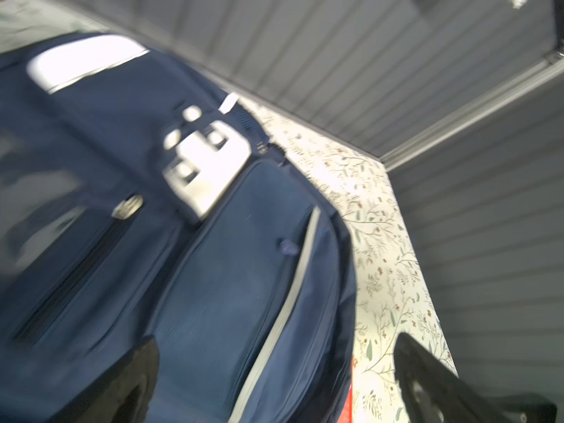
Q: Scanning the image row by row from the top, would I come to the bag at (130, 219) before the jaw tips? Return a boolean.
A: True.
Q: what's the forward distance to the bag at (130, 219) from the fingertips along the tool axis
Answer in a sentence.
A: For the fingertips to be even with the bag at (130, 219), the arm must advance 10.4cm.
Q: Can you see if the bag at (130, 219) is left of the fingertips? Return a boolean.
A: true
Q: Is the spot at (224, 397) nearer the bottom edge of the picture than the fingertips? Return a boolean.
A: True.
